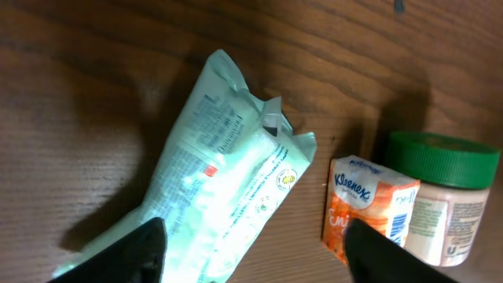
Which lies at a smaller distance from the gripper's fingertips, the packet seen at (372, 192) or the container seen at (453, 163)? The packet.
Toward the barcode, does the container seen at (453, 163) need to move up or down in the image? Down.
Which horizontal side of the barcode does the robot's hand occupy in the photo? Left.
